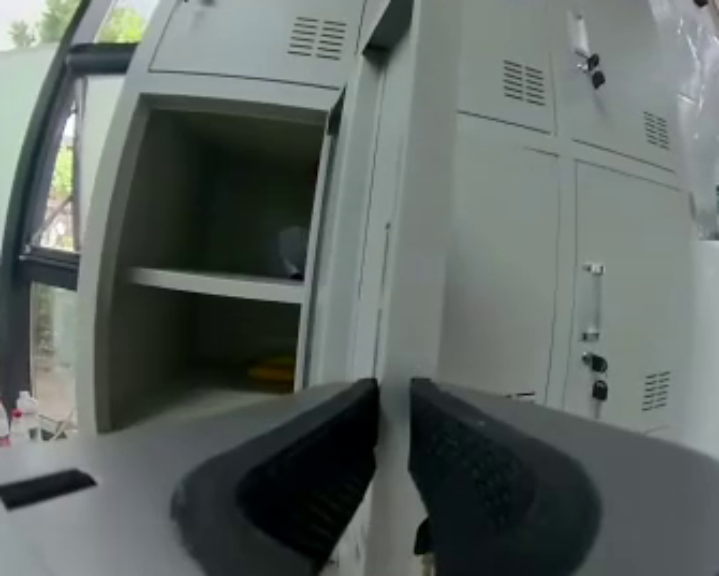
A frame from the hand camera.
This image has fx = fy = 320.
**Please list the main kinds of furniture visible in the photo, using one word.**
Lockers

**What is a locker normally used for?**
A locker is normally used for storing belongings securely.

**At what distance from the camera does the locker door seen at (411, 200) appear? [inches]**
4.5 inches.

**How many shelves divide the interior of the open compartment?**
One shelf

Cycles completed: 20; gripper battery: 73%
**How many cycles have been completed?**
20 cycles

